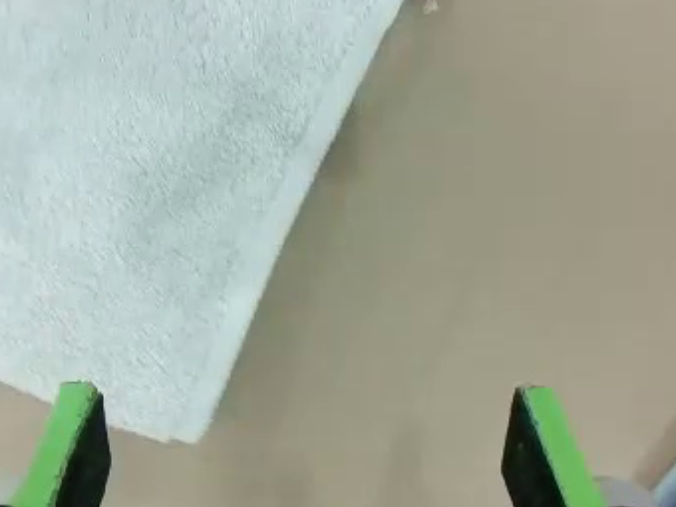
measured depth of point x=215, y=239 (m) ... 0.196
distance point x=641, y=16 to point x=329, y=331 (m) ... 0.130
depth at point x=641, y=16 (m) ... 0.189
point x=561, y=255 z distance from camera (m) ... 0.212
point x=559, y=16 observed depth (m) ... 0.186
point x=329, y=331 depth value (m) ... 0.211
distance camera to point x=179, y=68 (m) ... 0.178
